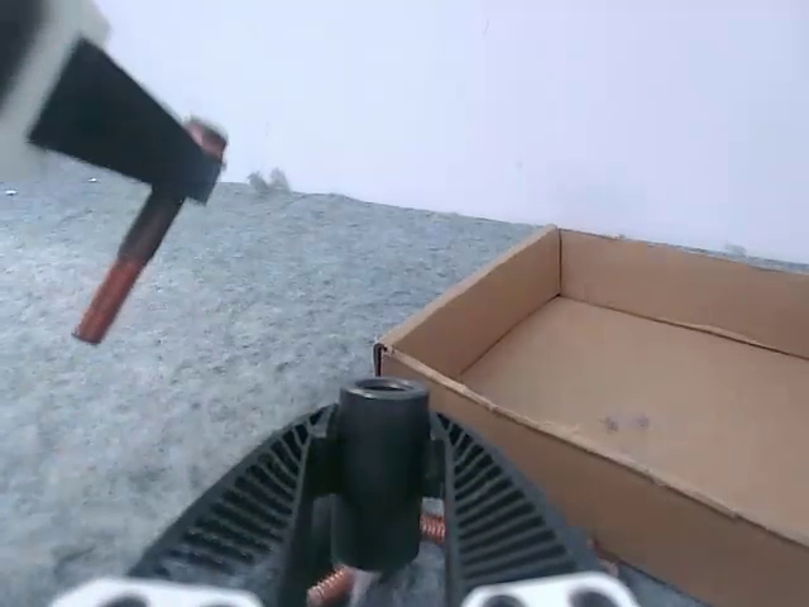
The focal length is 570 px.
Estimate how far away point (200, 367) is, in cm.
28.2
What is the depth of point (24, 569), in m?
0.18
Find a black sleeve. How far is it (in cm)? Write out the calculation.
Pixel: (379, 479)
Edges: (369, 571), (386, 378)
Span in the image = sqrt((386 - 369)**2 + (571 - 378)**2) = 194 px
Real span ~ 4.0 cm
Distance = focal length * real span / span in the image = 570 * 4.0 / 194 = 11.8 cm
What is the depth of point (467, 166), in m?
0.47
